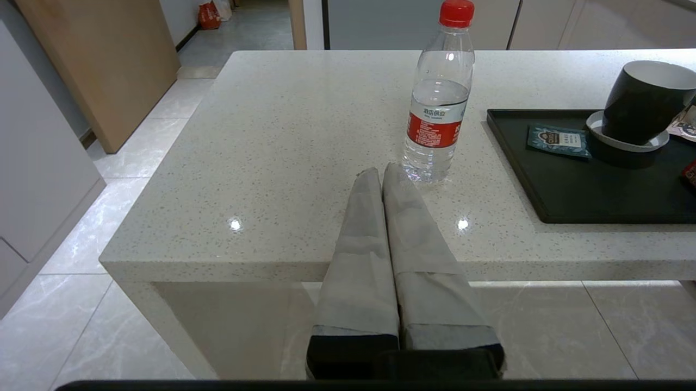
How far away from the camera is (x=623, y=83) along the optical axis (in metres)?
0.472

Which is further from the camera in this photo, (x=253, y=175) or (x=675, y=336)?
(x=675, y=336)

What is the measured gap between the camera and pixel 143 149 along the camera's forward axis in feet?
6.088

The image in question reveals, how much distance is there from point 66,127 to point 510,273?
174.3 centimetres

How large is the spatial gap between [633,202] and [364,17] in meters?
1.490

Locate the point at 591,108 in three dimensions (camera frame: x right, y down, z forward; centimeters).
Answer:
(41.6, -15.8, 59.7)

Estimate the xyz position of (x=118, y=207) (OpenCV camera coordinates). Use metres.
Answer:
(-1.022, 0.026, 1.568)

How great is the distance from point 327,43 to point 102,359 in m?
1.642

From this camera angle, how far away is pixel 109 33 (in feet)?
5.751

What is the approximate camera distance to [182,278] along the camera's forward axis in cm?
39.7

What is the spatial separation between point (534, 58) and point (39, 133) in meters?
1.661

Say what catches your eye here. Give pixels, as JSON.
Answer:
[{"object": "water bottle", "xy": [438, 98]}]

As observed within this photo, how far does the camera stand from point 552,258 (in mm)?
379

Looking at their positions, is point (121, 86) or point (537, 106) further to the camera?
point (121, 86)

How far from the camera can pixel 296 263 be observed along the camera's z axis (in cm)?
37.6

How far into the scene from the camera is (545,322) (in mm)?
1172

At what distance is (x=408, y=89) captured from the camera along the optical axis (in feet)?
2.131

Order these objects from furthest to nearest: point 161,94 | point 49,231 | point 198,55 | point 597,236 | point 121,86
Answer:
point 198,55, point 161,94, point 121,86, point 49,231, point 597,236
